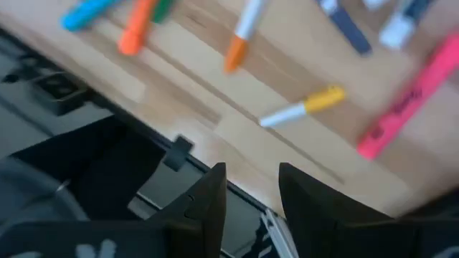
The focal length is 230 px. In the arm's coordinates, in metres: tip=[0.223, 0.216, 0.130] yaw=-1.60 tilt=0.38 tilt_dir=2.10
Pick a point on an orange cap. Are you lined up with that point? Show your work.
Orange cap: pixel (241, 37)
Spot straight below the gripper: (288, 76)
Offset right in the picture ≈ -0.047 m
Offset up in the picture ≈ 0.034 m
Picture right, in the arm's axes = (cos(yaw), sin(yaw)) = (cos(-1.60), sin(-1.60)) = (-0.029, -1.000)
Picture up, in the arm's axes = (-sin(yaw), cos(yaw)) = (1.000, -0.029)
Move = offset right × picture right + offset up × picture up = -0.047 × (-0.029, -1.000) + 0.034 × (1.000, -0.029) = (0.035, 0.046) m
Target = tip + move = (0.223, 0.216) + (0.035, 0.046) = (0.258, 0.262) m
Distance to move = √(0.035² + 0.046²) = 0.058 m
Lined up (within 0.02 m)? 0.058 ≥ 0.02, so no
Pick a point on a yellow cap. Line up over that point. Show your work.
Yellow cap: pixel (325, 98)
Spot straight below the gripper: (288, 76)
Offset right in the picture ≈ 0.036 m
Offset up in the picture ≈ -0.016 m
Picture right, in the arm's axes = (cos(yaw), sin(yaw)) = (cos(-1.60), sin(-1.60)) = (-0.029, -1.000)
Picture up, in the arm's axes = (-sin(yaw), cos(yaw)) = (1.000, -0.029)
Move = offset right × picture right + offset up × picture up = 0.036 × (-0.029, -1.000) + (-0.016) × (1.000, -0.029) = (-0.017, -0.036) m
Target = tip + move = (0.223, 0.216) + (-0.017, -0.036) = (0.206, 0.180) m
Distance to move = √((-0.017)² + (-0.036)²) = 0.040 m
Lined up before the move (within 0.02 m)? 0.040 ≥ 0.02, so no
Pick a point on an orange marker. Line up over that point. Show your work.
Orange marker: pixel (138, 29)
Spot straight below the gripper: (288, 76)
Offset right in the picture ≈ -0.154 m
Offset up in the picture ≈ 0.037 m
Picture right, in the arm's axes = (cos(yaw), sin(yaw)) = (cos(-1.60), sin(-1.60)) = (-0.029, -1.000)
Picture up, in the arm's axes = (-sin(yaw), cos(yaw)) = (1.000, -0.029)
Move = offset right × picture right + offset up × picture up = -0.154 × (-0.029, -1.000) + 0.037 × (1.000, -0.029) = (0.041, 0.153) m
Target = tip + move = (0.223, 0.216) + (0.041, 0.153) = (0.264, 0.369) m
Distance to move = √(0.041² + 0.153²) = 0.158 m
Lined up before the move (within 0.02 m)? 0.158 ≥ 0.02, so no
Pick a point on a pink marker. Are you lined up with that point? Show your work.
Pink marker: pixel (409, 99)
Spot straight below the gripper: (288, 76)
Offset right in the picture ≈ 0.101 m
Offset up in the picture ≈ -0.004 m
Picture right, in the arm's axes = (cos(yaw), sin(yaw)) = (cos(-1.60), sin(-1.60)) = (-0.029, -1.000)
Picture up, in the arm's axes = (-sin(yaw), cos(yaw)) = (1.000, -0.029)
Move = offset right × picture right + offset up × picture up = 0.101 × (-0.029, -1.000) + (-0.004) × (1.000, -0.029) = (-0.007, -0.101) m
Target = tip + move = (0.223, 0.216) + (-0.007, -0.101) = (0.216, 0.115) m
Distance to move = √((-0.007)² + (-0.101)²) = 0.101 m
Lined up (within 0.02 m)? 0.101 ≥ 0.02, so no
